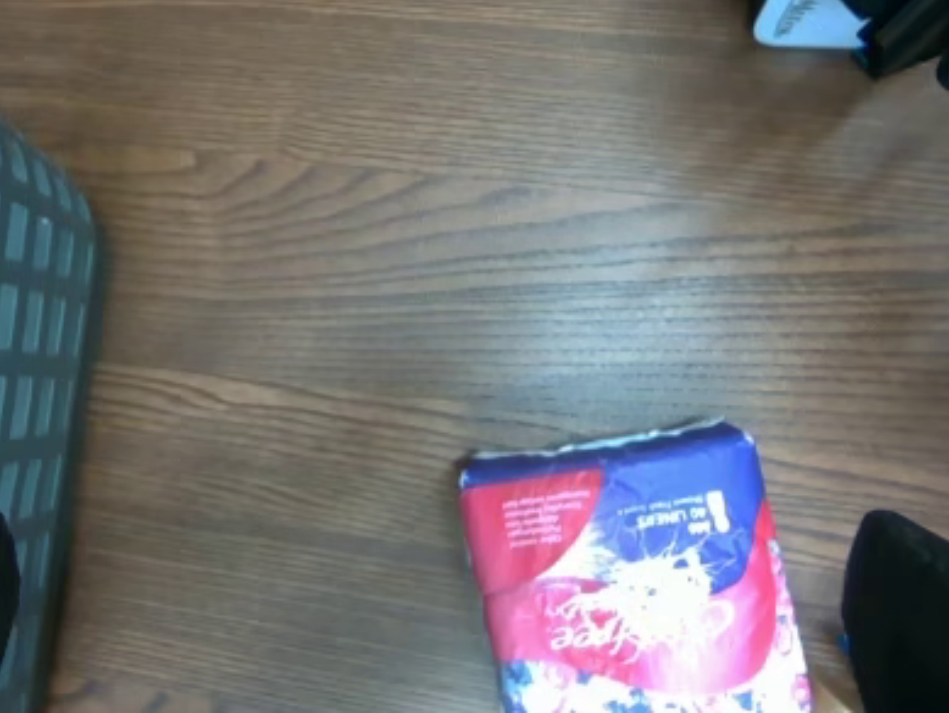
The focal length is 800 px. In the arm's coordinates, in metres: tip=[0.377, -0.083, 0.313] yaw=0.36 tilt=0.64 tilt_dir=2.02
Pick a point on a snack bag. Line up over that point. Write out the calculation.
Snack bag: at (618, 528)
Where the gripper would land: (450, 450)
Offset right in the image ≈ 0.074 m
Offset up in the image ≈ -0.030 m
Image right, in the arm's axes = (cos(yaw), sin(yaw)) = (cos(0.36), sin(0.36)) = (0.936, 0.352)
Image up, in the arm's axes = (-sin(yaw), cos(yaw)) = (-0.352, 0.936)
Move = offset right × image right + offset up × image up = 0.074 × (0.936, 0.352) + (-0.030) × (-0.352, 0.936) = (0.080, -0.002) m
New position = tip + move = (0.377, -0.083) + (0.080, -0.002) = (0.457, -0.085) m
Length of the move = √(0.080² + (-0.002)²) = 0.080 m
Lined up to begin with (within 0.02 m)? 0.080 ≥ 0.02, so no
